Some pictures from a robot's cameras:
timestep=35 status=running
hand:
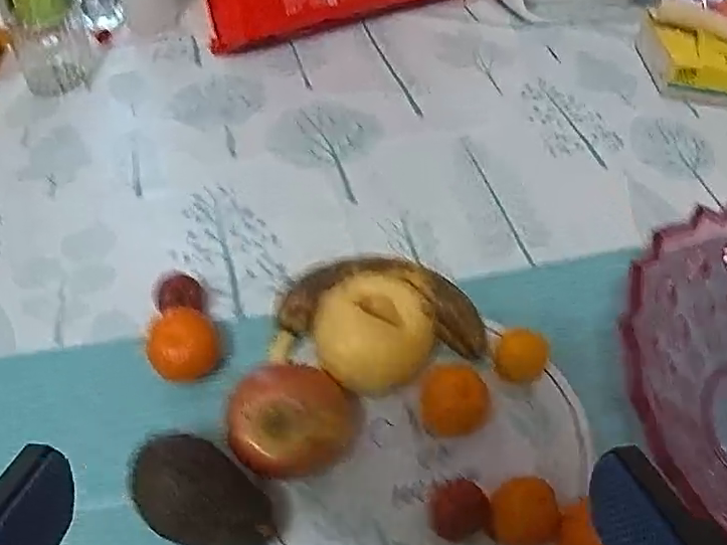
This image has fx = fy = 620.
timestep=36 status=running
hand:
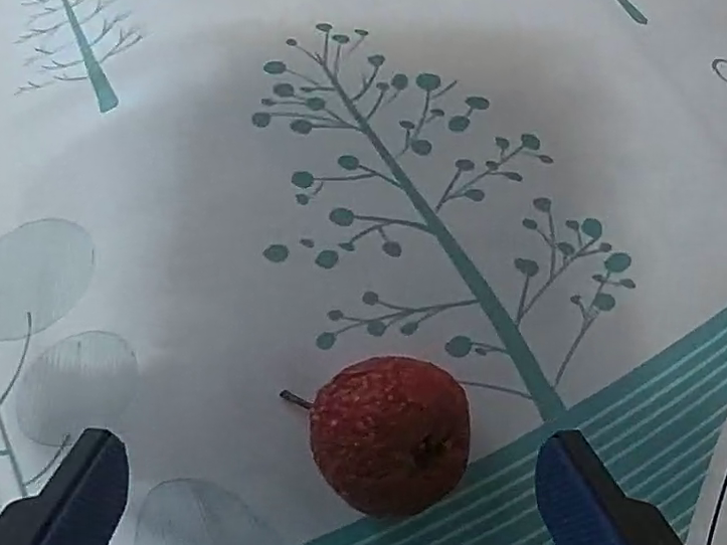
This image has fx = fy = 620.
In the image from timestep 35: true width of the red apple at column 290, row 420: 3 inches
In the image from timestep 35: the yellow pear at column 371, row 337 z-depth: 13 inches
